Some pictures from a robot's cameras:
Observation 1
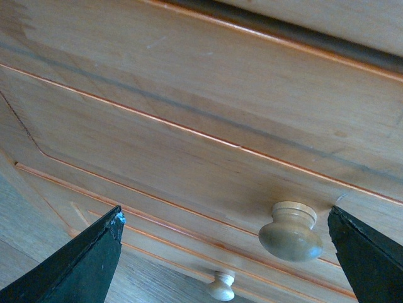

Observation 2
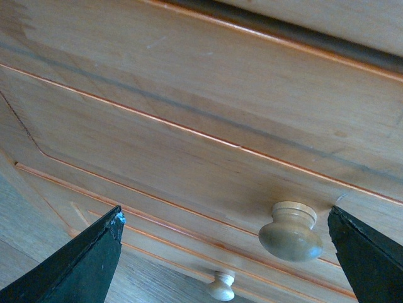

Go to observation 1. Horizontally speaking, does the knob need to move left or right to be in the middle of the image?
left

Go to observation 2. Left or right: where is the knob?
right

